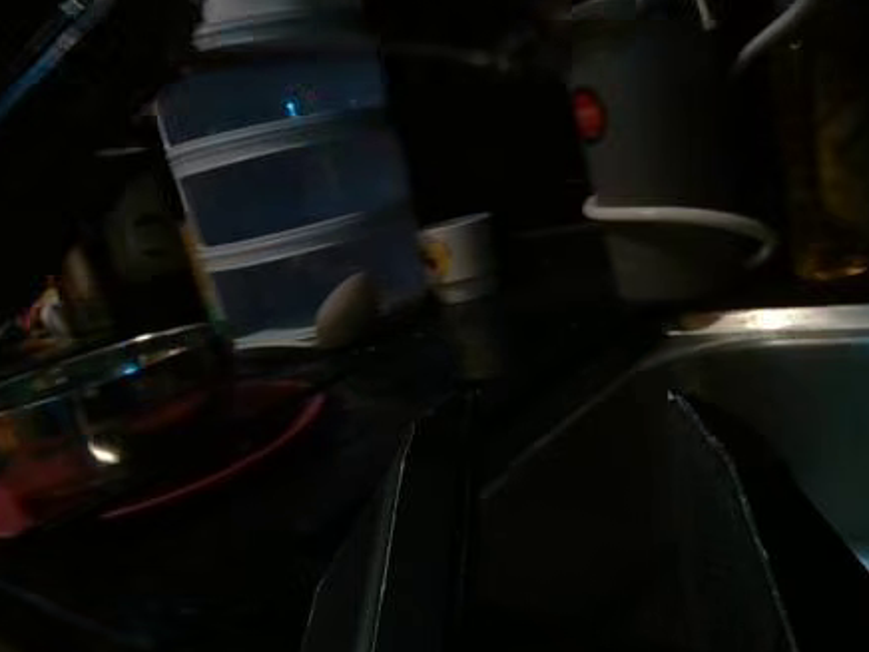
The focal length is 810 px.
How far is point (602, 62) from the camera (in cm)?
54.6
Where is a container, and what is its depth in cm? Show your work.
Location: (272, 282)
Edge pixels: (217, 304), (417, 256)
Size in the image = √((417 - 217)² + (304 - 256)²) = 206 px
Real size ≈ 19.2 cm
Distance from the camera = focal length · real size / size in the image = 810 · 19.2 / 206 = 75.5 cm
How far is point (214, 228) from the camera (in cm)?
75.0
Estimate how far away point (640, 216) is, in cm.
55.5
